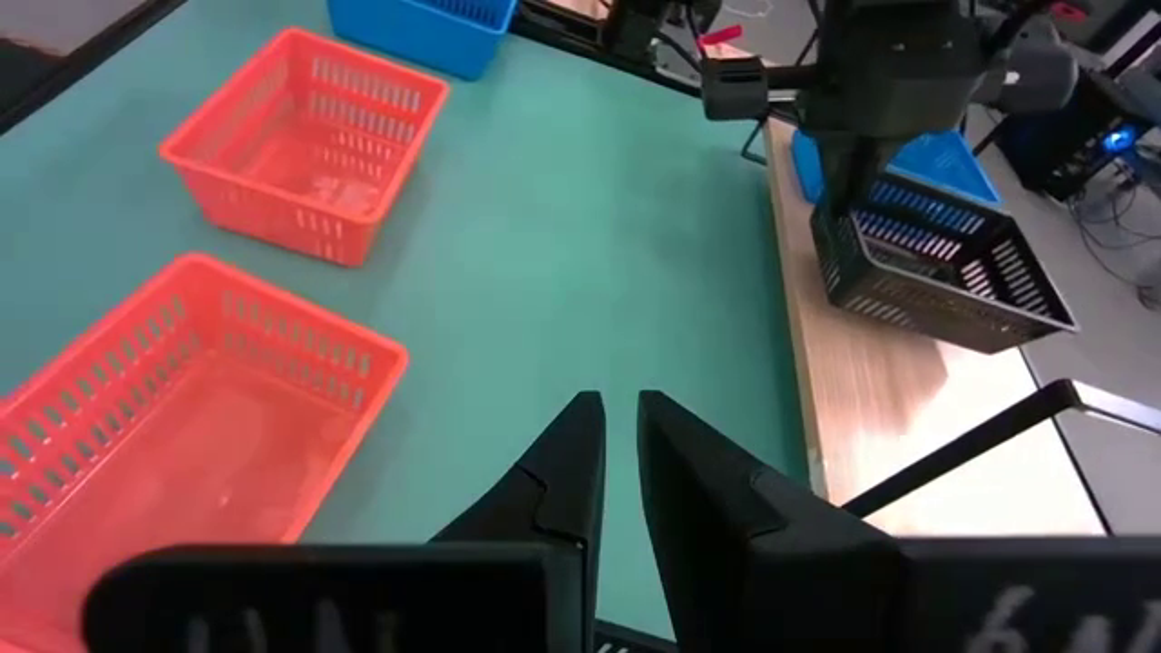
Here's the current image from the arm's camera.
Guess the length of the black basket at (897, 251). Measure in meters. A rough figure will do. ~0.17 meters
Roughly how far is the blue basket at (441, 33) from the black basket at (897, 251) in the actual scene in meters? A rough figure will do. ~0.40 meters
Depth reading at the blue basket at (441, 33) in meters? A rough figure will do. ~0.48 meters
